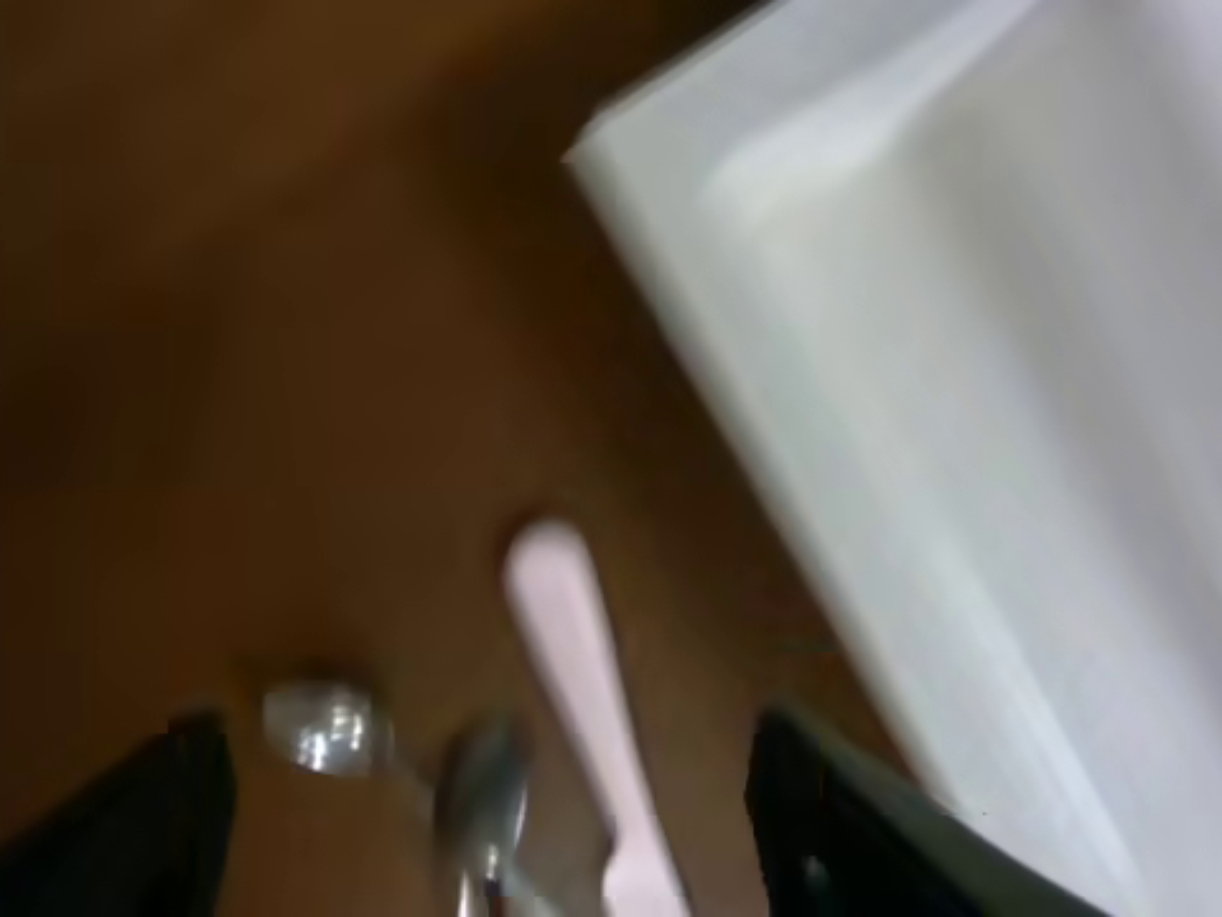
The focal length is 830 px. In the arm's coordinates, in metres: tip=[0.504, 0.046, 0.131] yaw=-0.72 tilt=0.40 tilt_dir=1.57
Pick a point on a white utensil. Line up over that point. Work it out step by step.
White utensil: at (553, 589)
Where the gripper would land: (630, 510)
Offset right in the image: about -0.020 m
Offset up in the image: about -0.024 m
Image right, in the arm's axes = (cos(yaw), sin(yaw)) = (cos(-0.72), sin(-0.72)) = (0.752, -0.659)
Image up, in the arm's axes = (-sin(yaw), cos(yaw)) = (0.659, 0.752)
Move = offset right * image right + offset up * image up = -0.020 * (0.752, -0.659) + (-0.024) * (0.659, 0.752) = (-0.031, -0.005) m
Target = tip + move = (0.504, 0.046) + (-0.031, -0.005) = (0.473, 0.041) m
Distance to move = sqrt((-0.031)^2 + (-0.005)^2) = 0.031 m
Lined up to begin with (within 0.02 m)? 0.031 >= 0.02, so no
